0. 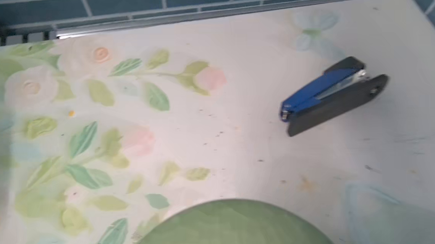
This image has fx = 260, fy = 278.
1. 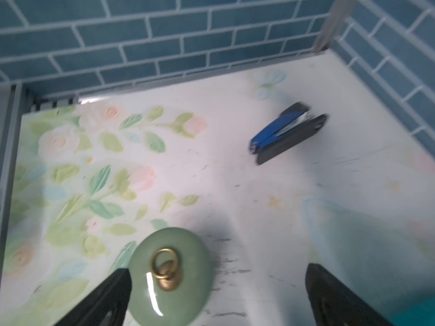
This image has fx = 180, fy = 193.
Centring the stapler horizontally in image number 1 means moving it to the left.
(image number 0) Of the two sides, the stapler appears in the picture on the right.
